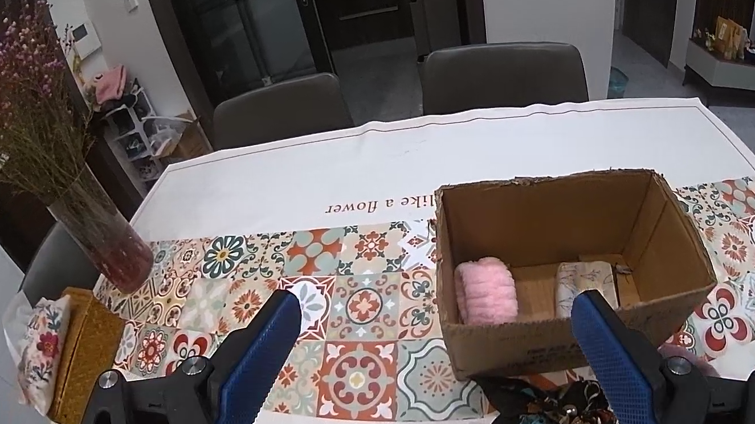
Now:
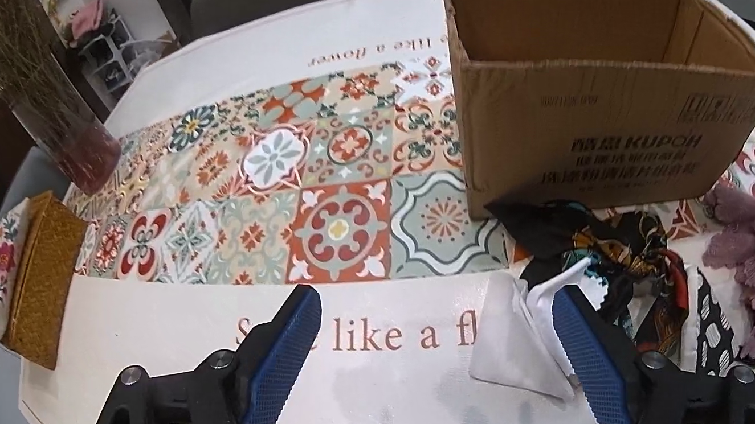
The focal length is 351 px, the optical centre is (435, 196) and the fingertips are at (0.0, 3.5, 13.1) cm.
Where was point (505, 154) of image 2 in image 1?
[476, 358]
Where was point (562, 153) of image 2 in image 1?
[520, 355]
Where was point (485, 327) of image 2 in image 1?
out of view
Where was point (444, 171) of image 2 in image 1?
[439, 338]
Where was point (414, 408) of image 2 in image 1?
out of view
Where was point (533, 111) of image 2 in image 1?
[493, 343]
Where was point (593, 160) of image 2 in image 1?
[545, 355]
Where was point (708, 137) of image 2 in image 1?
[650, 327]
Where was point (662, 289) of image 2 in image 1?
out of view
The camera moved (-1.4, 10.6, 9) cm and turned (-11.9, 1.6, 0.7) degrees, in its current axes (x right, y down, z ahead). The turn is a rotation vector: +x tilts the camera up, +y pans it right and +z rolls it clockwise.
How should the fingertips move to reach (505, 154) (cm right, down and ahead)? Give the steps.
In image 1: (476, 358)
Lens distortion: too large to triangulate
Depth by eye ≈ 21.4 cm
Right of the camera = (x - centre x) × depth / focal length = (505 - 435) × 21.4 / 351 = 4.3 cm
Down from the camera = (y - centre y) × depth / focal length = (154 - 196) × 21.4 / 351 = -2.6 cm
Offset = (right, down, depth) - fingertips = (4.3, -2.6, 21.4) - (0.0, 3.5, 13.1) = (4.3, -6.1, 8.3) cm
Would closing now pinch that exact spot? no
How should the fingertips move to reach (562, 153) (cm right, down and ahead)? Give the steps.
In image 1: (520, 355)
Lens distortion: too large to triangulate
Depth by eye ≈ 21.3 cm
Right of the camera ≈ 8.1 cm
Down from the camera ≈ -2.7 cm
Offset = (right, down, depth) - fingertips = (8.1, -2.7, 21.3) - (0.0, 3.5, 13.1) = (8.1, -6.2, 8.2) cm
Would closing now pinch that exact spot? no
